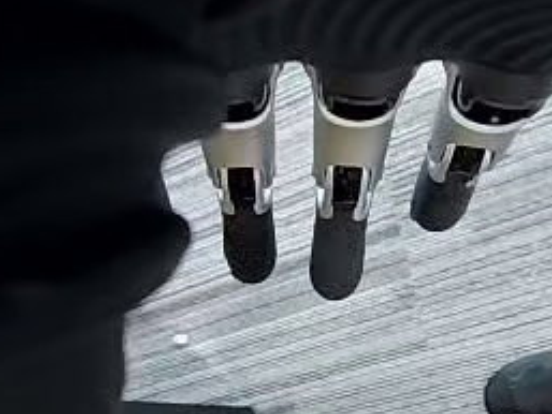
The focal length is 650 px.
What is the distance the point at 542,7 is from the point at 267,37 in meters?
0.03

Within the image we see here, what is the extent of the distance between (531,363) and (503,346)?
33mm

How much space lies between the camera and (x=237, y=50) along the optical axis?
70 mm

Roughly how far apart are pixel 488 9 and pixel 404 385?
0.53 m

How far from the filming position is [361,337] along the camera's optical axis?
23.30 inches

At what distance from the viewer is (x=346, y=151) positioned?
130mm

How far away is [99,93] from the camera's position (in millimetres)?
47

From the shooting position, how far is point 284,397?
1.985 ft

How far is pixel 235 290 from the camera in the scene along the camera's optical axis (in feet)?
2.16

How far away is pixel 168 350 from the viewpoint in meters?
0.67

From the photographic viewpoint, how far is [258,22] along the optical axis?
67mm

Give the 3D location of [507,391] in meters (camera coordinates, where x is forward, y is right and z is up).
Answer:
(0.508, 0.190, -0.152)

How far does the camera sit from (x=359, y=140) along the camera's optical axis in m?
0.13

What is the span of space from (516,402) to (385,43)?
495 mm

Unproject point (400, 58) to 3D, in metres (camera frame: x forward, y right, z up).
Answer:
(0.082, 0.015, 0.018)

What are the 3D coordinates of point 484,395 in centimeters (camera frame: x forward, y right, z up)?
(52.6, 17.7, -16.1)
